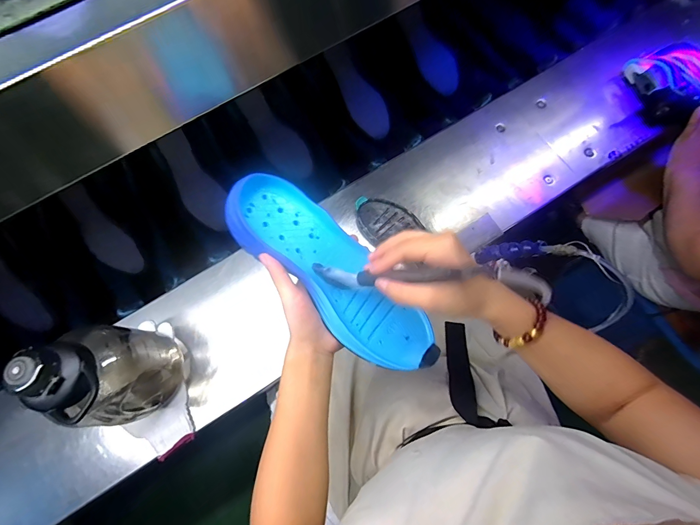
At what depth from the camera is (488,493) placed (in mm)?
216

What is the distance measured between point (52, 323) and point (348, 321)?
23.94 inches

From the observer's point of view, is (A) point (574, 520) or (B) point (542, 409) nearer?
(A) point (574, 520)

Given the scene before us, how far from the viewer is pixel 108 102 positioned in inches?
23.22

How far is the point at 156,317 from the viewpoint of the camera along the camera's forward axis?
0.587 m

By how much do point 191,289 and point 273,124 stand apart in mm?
366

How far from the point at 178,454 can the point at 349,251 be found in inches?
48.67

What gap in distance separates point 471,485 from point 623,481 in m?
0.086

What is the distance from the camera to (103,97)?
58.2 cm

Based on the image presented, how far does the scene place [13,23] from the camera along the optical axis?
0.245 metres

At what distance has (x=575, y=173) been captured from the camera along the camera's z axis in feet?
2.222

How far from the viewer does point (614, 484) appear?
192mm

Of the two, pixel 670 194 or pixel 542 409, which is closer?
pixel 542 409

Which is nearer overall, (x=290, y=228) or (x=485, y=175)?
(x=290, y=228)

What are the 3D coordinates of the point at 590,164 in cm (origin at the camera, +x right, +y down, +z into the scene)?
(48.8, -19.9, 68.7)

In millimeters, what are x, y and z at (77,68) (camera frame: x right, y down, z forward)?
(-436, -311, 542)

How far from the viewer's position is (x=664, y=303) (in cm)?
79.2

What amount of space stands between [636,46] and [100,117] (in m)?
1.084

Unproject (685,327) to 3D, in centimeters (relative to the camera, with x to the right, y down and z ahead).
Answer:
(113.5, 22.1, 114.5)

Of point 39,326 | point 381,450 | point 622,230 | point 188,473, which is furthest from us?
point 188,473

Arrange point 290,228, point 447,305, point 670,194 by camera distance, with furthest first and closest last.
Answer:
point 670,194
point 290,228
point 447,305

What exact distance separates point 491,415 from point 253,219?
37.3 centimetres

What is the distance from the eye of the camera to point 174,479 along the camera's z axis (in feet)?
3.805
